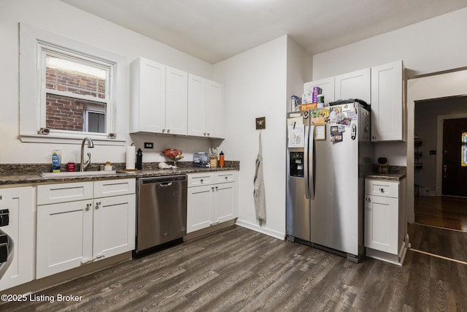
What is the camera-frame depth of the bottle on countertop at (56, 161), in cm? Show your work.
Edge pixels: (55, 150), (55, 172)
Real size parallel to the image plane ≈ 23.5 cm
Size in the image = 172 − 150 = 22 px
Focal length ≈ 220 px
Distance = focal length × real size / size in the image = 220 × 23.5 / 22 = 235.0 cm
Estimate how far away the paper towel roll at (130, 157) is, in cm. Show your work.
Edge pixels: (130, 145), (130, 170)
Real size parallel to the image plane ≈ 30.6 cm
Size in the image = 170 − 145 = 25 px
Distance = focal length × real size / size in the image = 220 × 30.6 / 25 = 269.3 cm
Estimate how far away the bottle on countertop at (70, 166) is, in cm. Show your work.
Edge pixels: (72, 158), (72, 172)
Real size parallel to the image plane ≈ 14.3 cm
Size in the image = 172 − 158 = 14 px
Distance = focal length × real size / size in the image = 220 × 14.3 / 14 = 224.7 cm
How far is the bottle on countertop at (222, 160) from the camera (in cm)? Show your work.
Edge pixels: (221, 150), (221, 167)
Real size parallel to the image plane ≈ 27.8 cm
Size in the image = 167 − 150 = 17 px
Distance = focal length × real size / size in the image = 220 × 27.8 / 17 = 359.8 cm
